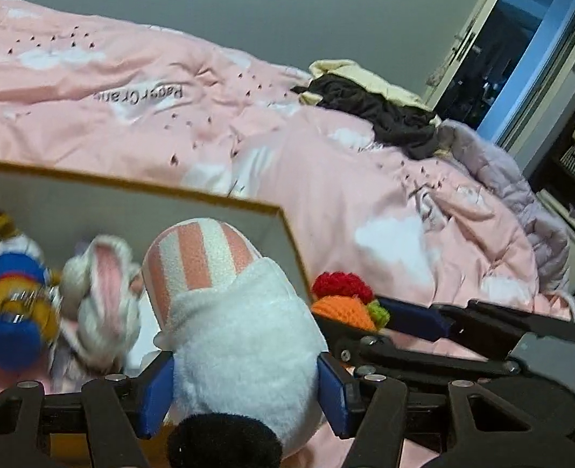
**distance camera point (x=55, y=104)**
Point (x=55, y=104) sits about 55.6 cm away.

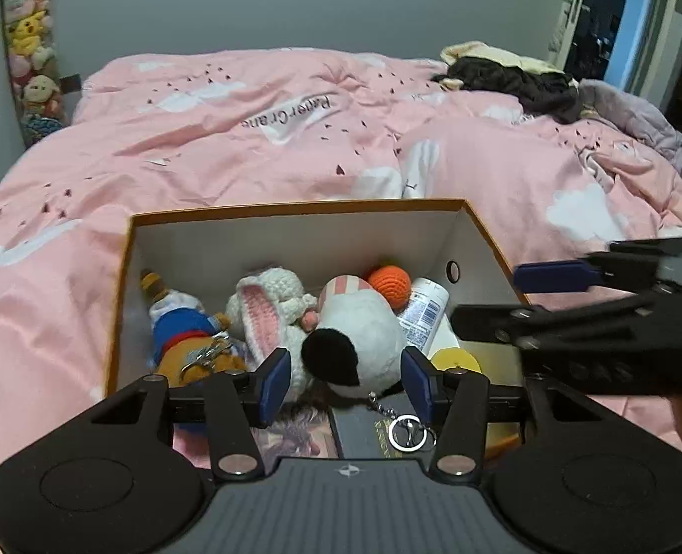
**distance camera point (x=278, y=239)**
Point (x=278, y=239) sits about 31.4 cm away.

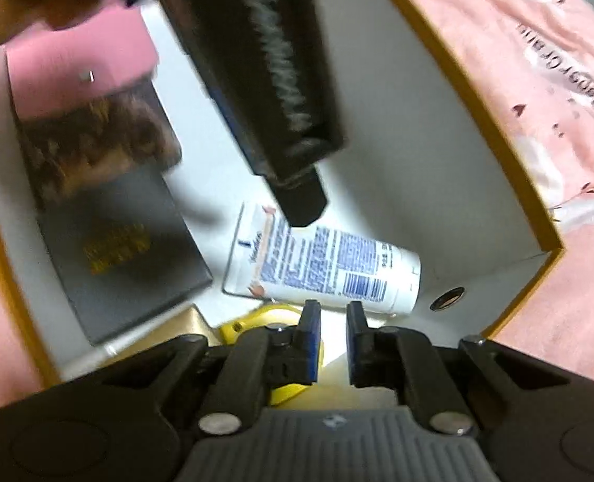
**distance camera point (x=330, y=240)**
Point (x=330, y=240) sits about 24.0 cm away.

